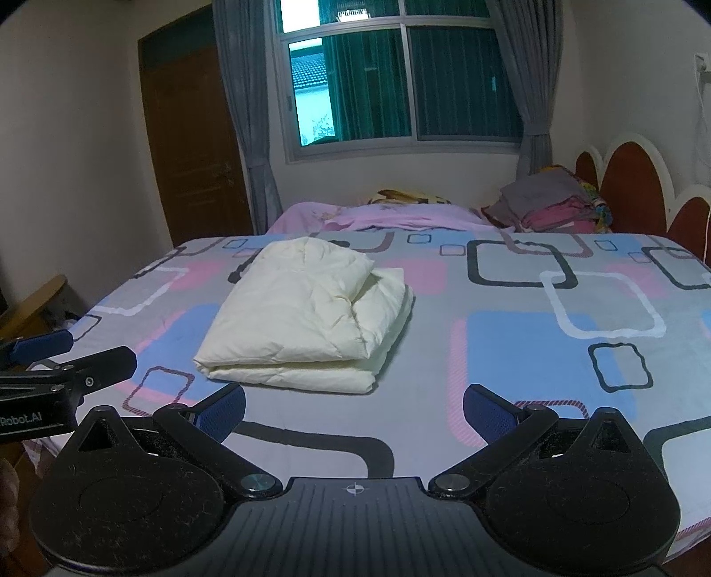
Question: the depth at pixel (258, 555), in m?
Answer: approximately 0.038 metres

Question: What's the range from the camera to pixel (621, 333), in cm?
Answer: approximately 35.9 centimetres

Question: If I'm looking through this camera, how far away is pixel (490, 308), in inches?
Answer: approximately 17.6 inches

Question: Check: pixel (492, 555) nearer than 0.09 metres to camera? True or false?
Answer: true

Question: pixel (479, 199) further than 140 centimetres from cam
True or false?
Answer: true

